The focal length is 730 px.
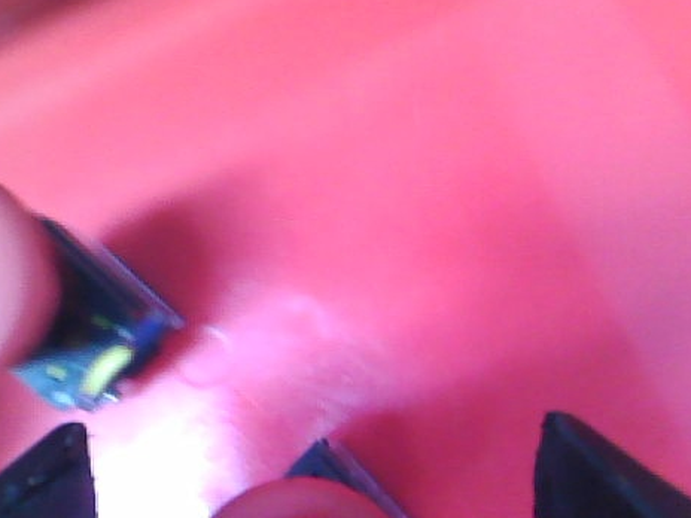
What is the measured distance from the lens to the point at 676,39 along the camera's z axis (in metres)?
0.191

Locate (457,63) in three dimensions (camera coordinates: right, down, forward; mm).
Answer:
(29, -51, 194)

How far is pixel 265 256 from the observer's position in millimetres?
188

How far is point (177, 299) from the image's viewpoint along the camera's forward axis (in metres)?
0.187

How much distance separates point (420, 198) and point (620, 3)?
0.233ft

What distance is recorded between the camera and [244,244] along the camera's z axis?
189mm

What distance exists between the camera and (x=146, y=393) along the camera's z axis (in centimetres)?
18.4

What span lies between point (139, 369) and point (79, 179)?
5.5 centimetres

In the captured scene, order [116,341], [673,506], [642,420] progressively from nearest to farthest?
[673,506] → [116,341] → [642,420]

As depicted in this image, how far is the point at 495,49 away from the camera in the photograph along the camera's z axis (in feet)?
0.636

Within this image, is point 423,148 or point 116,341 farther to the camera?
point 423,148

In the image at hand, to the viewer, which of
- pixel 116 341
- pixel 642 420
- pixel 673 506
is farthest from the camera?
pixel 642 420

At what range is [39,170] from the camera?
0.196m

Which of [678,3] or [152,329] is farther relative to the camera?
[678,3]

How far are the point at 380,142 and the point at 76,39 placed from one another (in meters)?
0.088

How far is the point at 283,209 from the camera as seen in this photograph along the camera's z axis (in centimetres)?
19.0

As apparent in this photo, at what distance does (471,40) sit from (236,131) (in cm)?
6.6

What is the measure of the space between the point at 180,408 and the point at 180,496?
2.1 centimetres

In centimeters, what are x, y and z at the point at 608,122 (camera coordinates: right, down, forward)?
(6.6, -3.4, 18.9)

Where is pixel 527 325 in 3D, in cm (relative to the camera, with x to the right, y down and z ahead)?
(4.5, 1.6, 18.2)

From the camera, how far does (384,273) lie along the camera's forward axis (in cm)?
18.6

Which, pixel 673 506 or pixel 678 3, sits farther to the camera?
pixel 678 3

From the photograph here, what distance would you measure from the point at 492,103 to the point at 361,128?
34 mm
